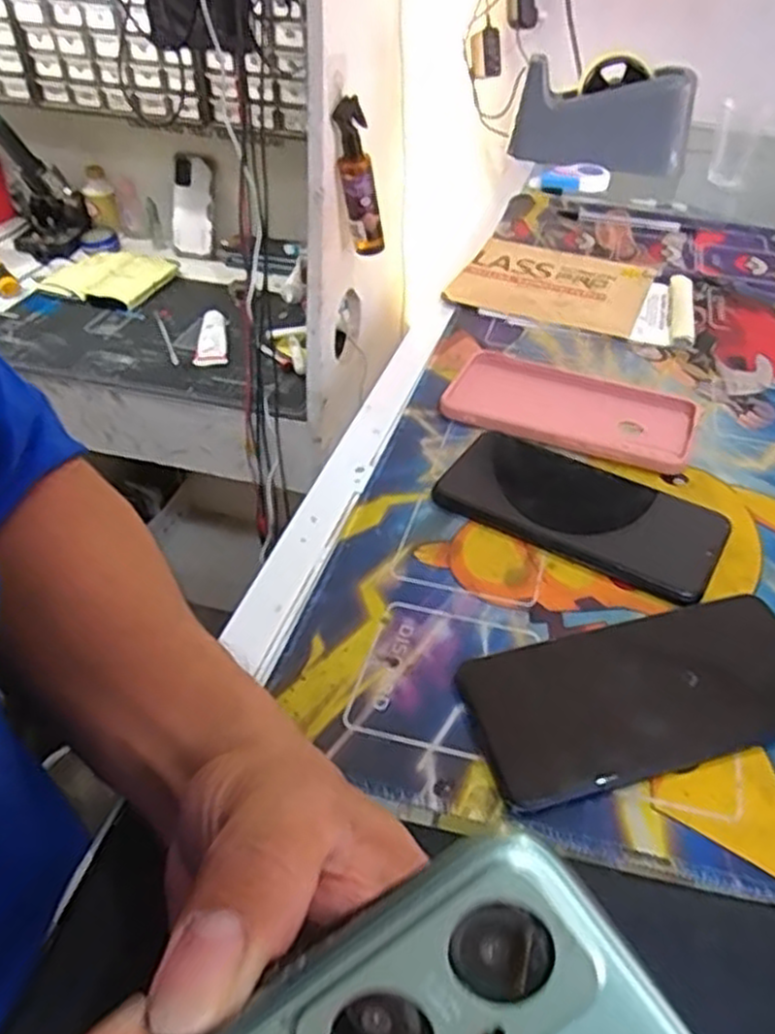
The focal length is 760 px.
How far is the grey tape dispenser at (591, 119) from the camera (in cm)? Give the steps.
Edge pixels: (519, 106), (691, 124)
Real size across the line of sight ~ 20.4 cm
Size in pixels = sqrt((691 - 519)**2 + (124 - 106)**2) = 173 px
Depth = focal length * real size / size in pixels = 760 * 20.4 / 173 = 89.6 cm
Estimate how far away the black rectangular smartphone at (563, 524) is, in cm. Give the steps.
Edge pixels: (453, 462), (716, 566)
Real size across the line of sight ~ 16.3 cm
Size in pixels = sqrt((716 - 453)**2 + (566 - 462)**2) = 283 px
Depth = focal length * real size / size in pixels = 760 * 16.3 / 283 = 43.8 cm
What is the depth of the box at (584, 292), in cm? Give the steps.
Edge pixels: (447, 286), (695, 333)
Real size across the line of sight ~ 21.8 cm
Size in pixels = sqrt((695 - 447)**2 + (333 - 286)**2) = 252 px
Depth = focal length * real size / size in pixels = 760 * 21.8 / 252 = 65.7 cm
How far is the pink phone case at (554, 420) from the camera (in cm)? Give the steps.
Edge pixels: (448, 384), (692, 444)
Real size across the line of sight ~ 16.9 cm
Size in pixels = sqrt((692 - 448)**2 + (444 - 384)**2) = 251 px
Depth = focal length * real size / size in pixels = 760 * 16.9 / 251 = 51.2 cm
